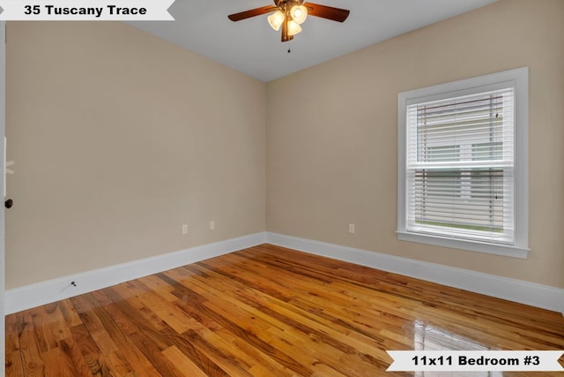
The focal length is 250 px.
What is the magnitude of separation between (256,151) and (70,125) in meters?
2.42

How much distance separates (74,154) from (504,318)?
3.98 meters

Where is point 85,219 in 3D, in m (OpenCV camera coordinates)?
(-1.91, 0.30, 2.46)

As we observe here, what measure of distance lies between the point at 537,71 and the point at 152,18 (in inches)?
140

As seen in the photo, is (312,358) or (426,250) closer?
(312,358)

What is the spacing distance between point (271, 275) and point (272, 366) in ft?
4.55

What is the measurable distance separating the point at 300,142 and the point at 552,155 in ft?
8.73

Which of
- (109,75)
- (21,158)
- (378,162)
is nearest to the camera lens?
(21,158)

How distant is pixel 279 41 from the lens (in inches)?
118

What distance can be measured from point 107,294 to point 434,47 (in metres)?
4.11

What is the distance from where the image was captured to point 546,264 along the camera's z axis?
2168 millimetres

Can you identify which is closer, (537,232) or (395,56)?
(537,232)

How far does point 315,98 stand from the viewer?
12.0 feet

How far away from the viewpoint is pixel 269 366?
1511mm

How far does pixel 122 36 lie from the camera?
2.66m

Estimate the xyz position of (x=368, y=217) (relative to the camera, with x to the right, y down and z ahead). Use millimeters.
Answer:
(1090, 365, 3188)

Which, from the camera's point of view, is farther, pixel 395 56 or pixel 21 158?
pixel 395 56

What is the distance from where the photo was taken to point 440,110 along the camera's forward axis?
8.83 ft

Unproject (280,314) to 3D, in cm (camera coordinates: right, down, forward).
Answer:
(-1, 103, 208)

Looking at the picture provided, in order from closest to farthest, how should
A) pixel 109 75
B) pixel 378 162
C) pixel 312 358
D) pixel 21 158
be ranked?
pixel 312 358
pixel 21 158
pixel 109 75
pixel 378 162

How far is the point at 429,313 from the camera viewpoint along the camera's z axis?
6.83ft

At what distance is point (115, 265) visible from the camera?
2.66m

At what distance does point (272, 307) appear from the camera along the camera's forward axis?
2.19m
